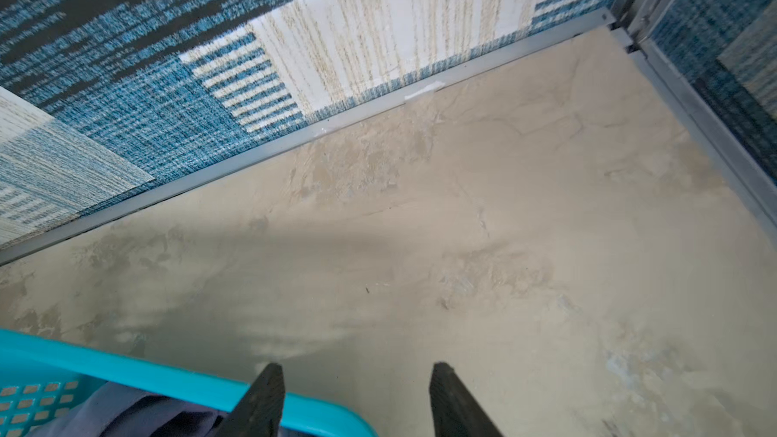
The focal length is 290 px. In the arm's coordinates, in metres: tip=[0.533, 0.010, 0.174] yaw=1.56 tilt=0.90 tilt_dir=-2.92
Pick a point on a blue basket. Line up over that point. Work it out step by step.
Blue basket: pixel (17, 378)
Spot straight below the gripper: (409, 366)
Offset right in the picture ≈ -0.305 m
Offset up in the picture ≈ -0.014 m
Picture right, in the arm's axes = (cos(yaw), sin(yaw)) = (cos(1.56), sin(1.56)) = (0.011, 1.000)
Picture up, in the arm's axes = (-sin(yaw), cos(yaw)) = (-1.000, 0.011)
Move = offset right × picture right + offset up × picture up = -0.305 × (0.011, 1.000) + (-0.014) × (-1.000, 0.011) = (0.011, -0.305) m
New position = tip + move = (0.533, 0.010) + (0.011, -0.305) = (0.544, -0.295) m
Distance to move = √(0.011² + (-0.305)²) = 0.305 m
Already lined up (within 0.02 m)? 0.305 ≥ 0.02, so no
